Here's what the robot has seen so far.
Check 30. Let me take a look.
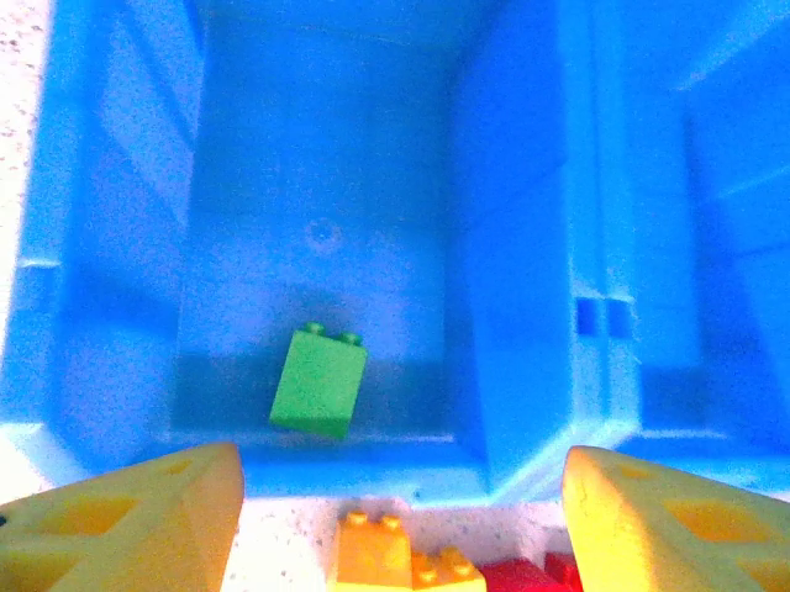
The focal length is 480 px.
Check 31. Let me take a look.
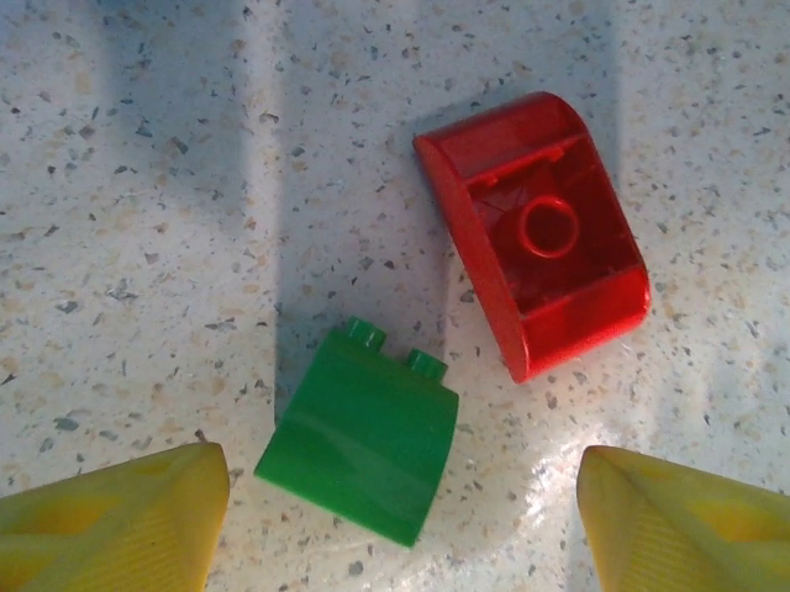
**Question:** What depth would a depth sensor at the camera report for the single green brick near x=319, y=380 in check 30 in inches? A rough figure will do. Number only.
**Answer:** 8

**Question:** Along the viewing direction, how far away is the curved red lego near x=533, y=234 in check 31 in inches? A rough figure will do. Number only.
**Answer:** 4

